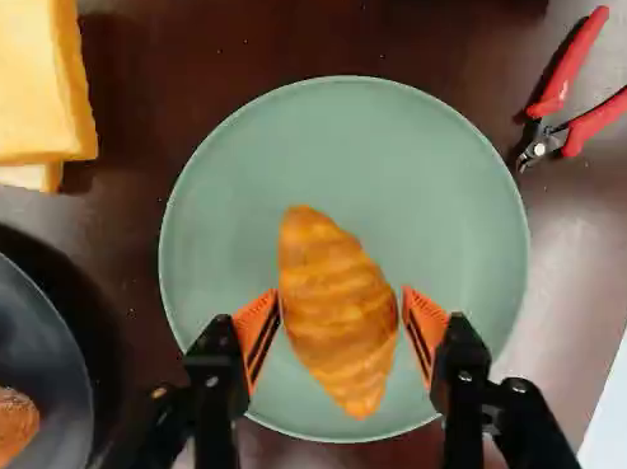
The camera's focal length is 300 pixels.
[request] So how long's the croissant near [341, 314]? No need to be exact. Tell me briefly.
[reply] Estimated 11 cm.
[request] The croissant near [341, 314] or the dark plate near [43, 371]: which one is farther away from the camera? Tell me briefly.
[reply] Farther: the dark plate
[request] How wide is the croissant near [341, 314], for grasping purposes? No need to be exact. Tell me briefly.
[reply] Probably around 6 cm.
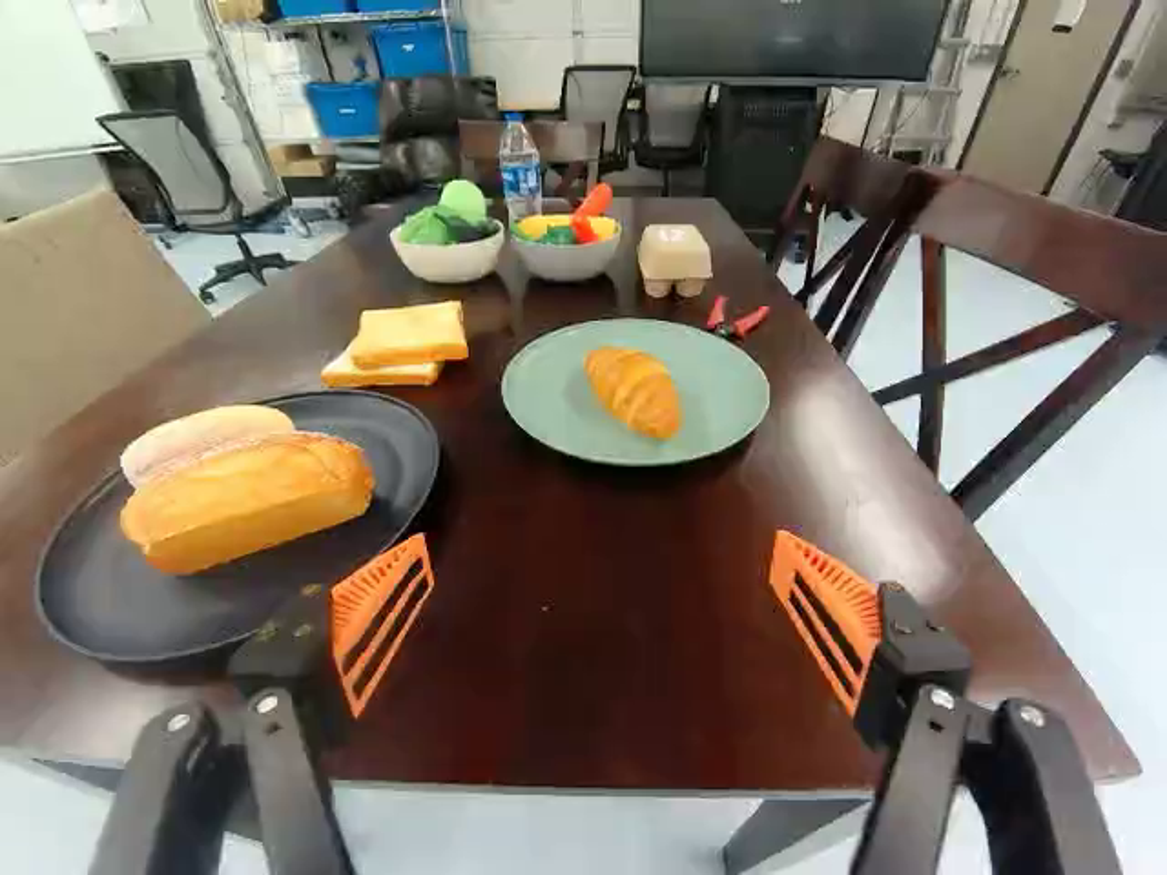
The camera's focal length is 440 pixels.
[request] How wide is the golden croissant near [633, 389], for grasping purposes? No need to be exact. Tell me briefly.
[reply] Probably around 6 cm.
